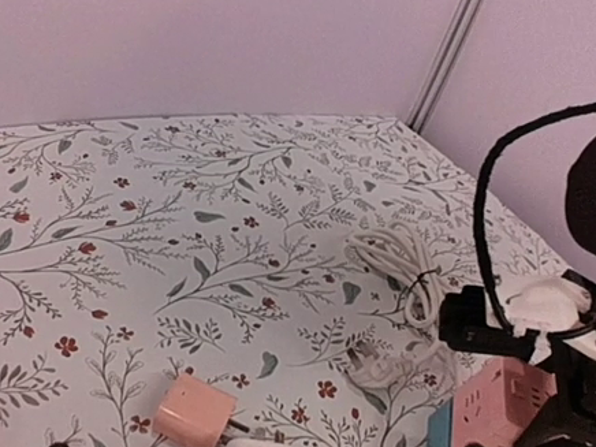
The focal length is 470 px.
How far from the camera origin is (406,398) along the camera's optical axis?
363 millimetres

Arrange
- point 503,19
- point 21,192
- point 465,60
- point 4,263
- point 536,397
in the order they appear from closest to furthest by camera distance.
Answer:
1. point 536,397
2. point 4,263
3. point 21,192
4. point 503,19
5. point 465,60

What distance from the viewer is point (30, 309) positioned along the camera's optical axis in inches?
12.02

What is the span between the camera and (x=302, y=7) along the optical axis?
24.29 inches

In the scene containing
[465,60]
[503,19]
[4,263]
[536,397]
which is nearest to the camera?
[536,397]

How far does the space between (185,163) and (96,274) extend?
0.21 meters

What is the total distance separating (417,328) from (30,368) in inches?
13.42

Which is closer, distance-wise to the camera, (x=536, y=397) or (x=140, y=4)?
(x=536, y=397)

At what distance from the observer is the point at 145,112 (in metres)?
0.59

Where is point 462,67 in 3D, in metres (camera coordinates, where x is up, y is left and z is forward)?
(0.308, -0.328, 0.853)

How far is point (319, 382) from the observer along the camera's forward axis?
1.147 ft

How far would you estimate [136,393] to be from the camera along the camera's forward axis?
28.9cm

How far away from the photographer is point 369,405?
346mm

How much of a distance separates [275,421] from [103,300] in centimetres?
16.2

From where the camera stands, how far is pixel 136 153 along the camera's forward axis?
0.51 m

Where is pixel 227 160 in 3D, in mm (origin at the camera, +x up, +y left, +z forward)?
(77, 86, 562)

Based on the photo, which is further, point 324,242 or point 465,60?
point 465,60

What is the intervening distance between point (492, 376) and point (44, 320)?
0.33 meters

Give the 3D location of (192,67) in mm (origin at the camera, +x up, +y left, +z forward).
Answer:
(207, 138, 583)

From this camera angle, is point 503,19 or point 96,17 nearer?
point 96,17

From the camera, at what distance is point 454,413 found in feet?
1.04

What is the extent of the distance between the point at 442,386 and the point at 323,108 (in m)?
0.53

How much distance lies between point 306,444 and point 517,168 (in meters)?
0.68
